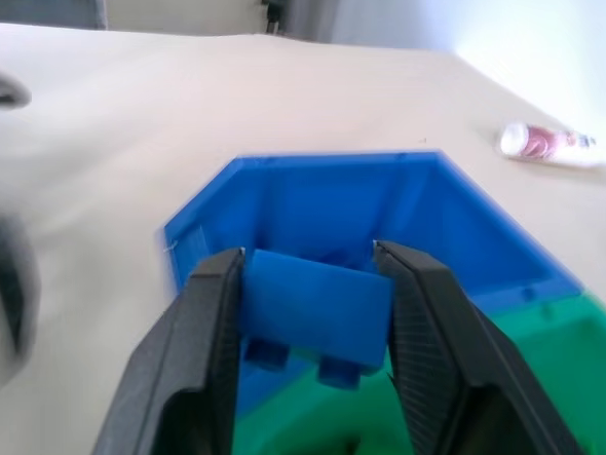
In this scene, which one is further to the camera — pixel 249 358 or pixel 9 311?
pixel 9 311

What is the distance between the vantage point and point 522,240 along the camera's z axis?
21.9cm

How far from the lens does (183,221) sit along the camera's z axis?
20.8 centimetres

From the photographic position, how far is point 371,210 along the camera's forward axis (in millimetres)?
272

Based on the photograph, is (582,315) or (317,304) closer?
(317,304)

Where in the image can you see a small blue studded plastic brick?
(315, 308)

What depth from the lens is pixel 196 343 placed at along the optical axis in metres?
0.062

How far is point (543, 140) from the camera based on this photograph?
487mm

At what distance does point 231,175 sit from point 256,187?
1.9 cm

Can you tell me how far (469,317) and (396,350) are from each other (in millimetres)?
21

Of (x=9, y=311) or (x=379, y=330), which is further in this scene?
(x=9, y=311)

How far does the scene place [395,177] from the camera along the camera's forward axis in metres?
0.263

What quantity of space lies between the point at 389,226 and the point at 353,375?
21.4cm

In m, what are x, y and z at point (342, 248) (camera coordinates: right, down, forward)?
(0.027, 0.014, 0.283)

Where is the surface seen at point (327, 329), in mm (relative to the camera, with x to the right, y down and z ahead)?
(5, 21, 83)

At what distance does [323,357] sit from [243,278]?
23 mm

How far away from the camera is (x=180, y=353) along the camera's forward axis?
61mm

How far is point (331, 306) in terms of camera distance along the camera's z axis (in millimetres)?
84
